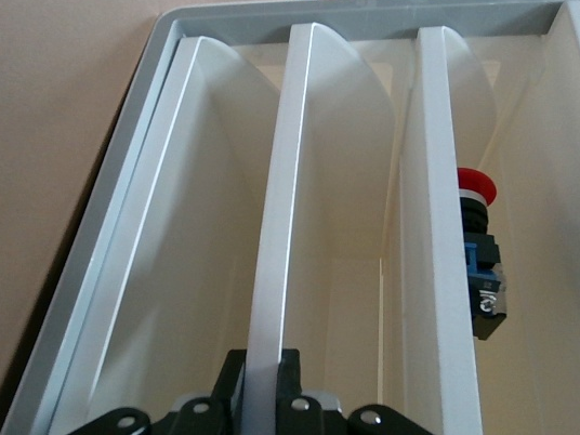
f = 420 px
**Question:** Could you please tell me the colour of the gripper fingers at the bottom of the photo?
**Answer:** Mostly black

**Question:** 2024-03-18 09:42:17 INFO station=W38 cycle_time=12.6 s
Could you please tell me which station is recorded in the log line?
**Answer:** The station recorded in the log line is W38.

**Question:** Tell me the distance from the viewpoint to the surface at 186,129. Give it in m. A rough figure will do. Number only.
**Answer:** 0.22

**Question:** Range to the red-capped button near 475,245, in m? A rough figure will do. Number only.
**Answer:** 0.18

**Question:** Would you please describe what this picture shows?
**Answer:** The picture shows a pale container with tall dividers, with a red-capped push button in the right-hand compartment and black gripper fingers at the bottom edge.

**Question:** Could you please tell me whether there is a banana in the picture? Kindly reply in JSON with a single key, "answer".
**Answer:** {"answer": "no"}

